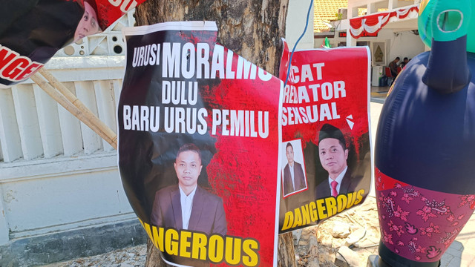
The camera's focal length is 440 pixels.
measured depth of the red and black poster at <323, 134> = 1.374 m.
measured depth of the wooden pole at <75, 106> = 1.523 m.
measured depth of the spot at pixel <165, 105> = 1.119 m.
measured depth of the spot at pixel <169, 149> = 1.113 m.
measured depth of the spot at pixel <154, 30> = 1.152 m.
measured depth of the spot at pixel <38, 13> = 1.046 m.
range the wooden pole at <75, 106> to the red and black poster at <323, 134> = 0.848 m.
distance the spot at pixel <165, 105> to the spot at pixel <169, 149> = 0.112 m.
